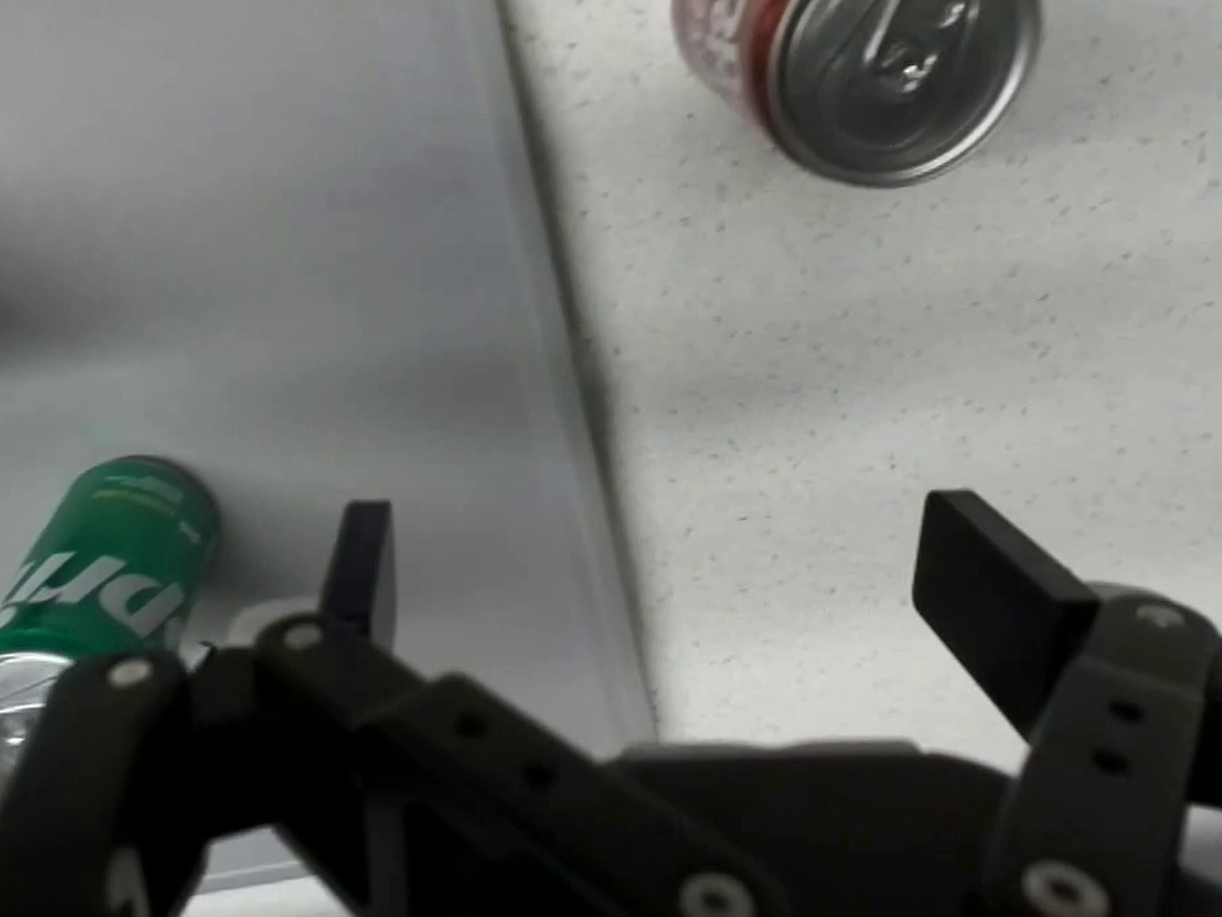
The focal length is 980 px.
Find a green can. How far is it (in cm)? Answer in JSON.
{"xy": [98, 600], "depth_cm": 29.8}
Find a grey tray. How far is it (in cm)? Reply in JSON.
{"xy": [193, 137], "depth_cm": 30.3}
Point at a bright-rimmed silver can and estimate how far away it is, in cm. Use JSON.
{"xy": [865, 50], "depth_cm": 18.8}
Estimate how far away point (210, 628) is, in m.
0.40
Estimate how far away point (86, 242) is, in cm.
31.9
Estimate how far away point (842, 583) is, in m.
0.39
